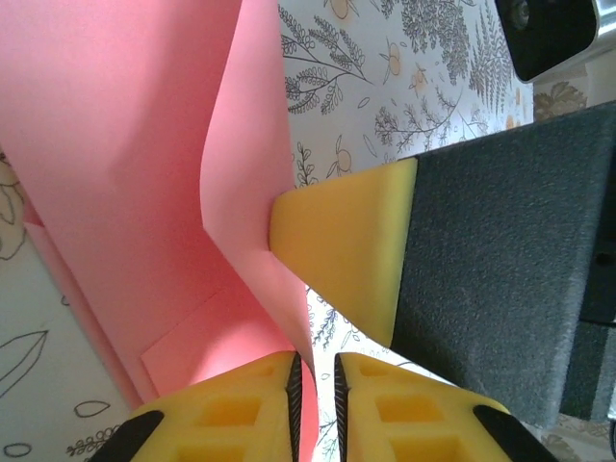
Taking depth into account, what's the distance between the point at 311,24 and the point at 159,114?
72 mm
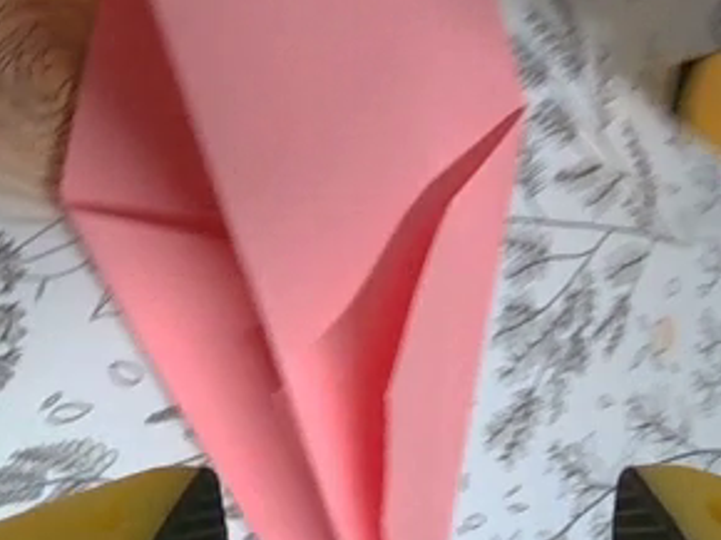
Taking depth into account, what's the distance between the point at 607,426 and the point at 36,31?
166 mm
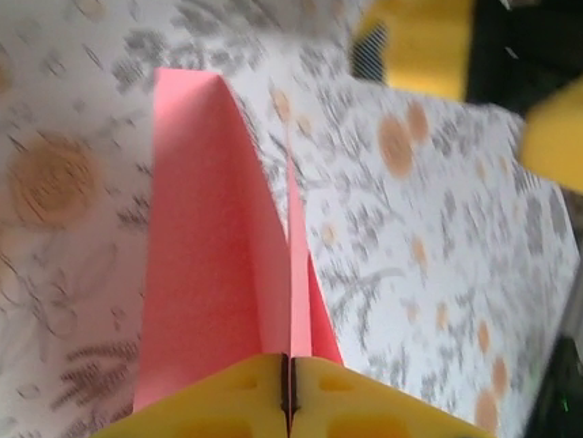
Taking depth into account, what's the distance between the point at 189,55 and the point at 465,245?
261 mm
